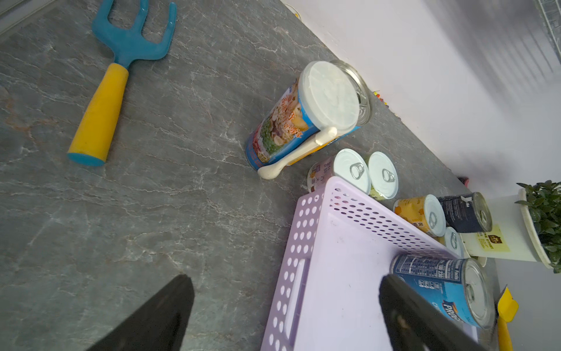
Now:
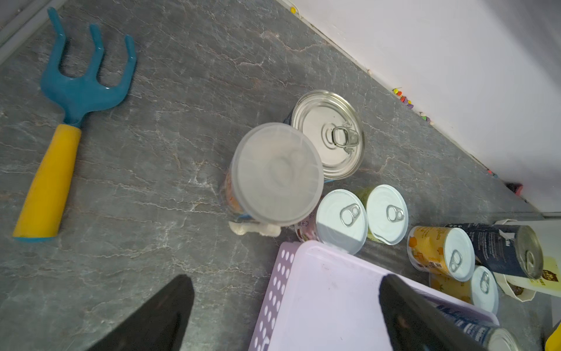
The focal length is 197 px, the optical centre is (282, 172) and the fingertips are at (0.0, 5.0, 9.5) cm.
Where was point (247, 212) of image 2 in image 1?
[316, 116]
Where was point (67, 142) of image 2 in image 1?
[118, 80]
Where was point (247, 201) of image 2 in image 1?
[315, 107]
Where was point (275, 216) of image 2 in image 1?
[335, 121]
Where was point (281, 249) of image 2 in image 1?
[301, 200]
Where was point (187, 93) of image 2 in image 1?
[217, 62]
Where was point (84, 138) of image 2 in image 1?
[128, 82]
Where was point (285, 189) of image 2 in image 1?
[337, 106]
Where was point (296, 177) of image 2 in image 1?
[342, 101]
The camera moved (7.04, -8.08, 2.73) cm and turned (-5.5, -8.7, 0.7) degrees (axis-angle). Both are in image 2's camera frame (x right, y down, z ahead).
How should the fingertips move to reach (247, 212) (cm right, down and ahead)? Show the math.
In image 1: (316, 116)
Lens distortion: small
Without the rotation = (316, 116) rotated by (5.5, 8.7, -0.7) degrees = (349, 92)
Disparity in y = 92 - 212 = -120 px
Pixels from centre = 92 - 172 = -80 px
Depth = (focal length × move down - pixels from centre × move ahead) / disparity = (197 × (-8.08) - (-80) × 2.73) / (-120) = (-1591.76 - (-218.4)) / (-120) = -1373.36 / (-120) = 11.4 cm
Right of the camera ≈ -2.0 cm
Down from the camera ≈ 2.1 cm
From the fingertips = (right, down, depth) - fingertips = (-2.0, 2.1, 11.4) - (0.0, 5.0, 9.5) = (-2.0, -2.9, 1.9) cm
Between the fingers? no
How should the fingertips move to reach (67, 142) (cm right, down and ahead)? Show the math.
In image 1: (118, 80)
Lens distortion: small
Without the rotation = (118, 80) rotated by (5.5, 8.7, -0.7) degrees = (156, 69)
Disparity in x = 156 - 67 = 89 px
Pixels from centre = 156 - 282 = -126 px
Depth = (focal length × move right - pixels from centre × move ahead) / disparity = (197 × 7.04 - (-126) × 2.73) / 89 = (1386.88 - (-343.98)) / 89 = 1730.86 / 89 = 19.4 cm
Right of the camera ≈ -21.3 cm
Down from the camera ≈ -2.8 cm
From the fingertips = (right, down, depth) - fingertips = (-21.3, -2.8, 19.4) - (0.0, 5.0, 9.5) = (-21.3, -7.8, 9.9) cm
Between the fingers? no
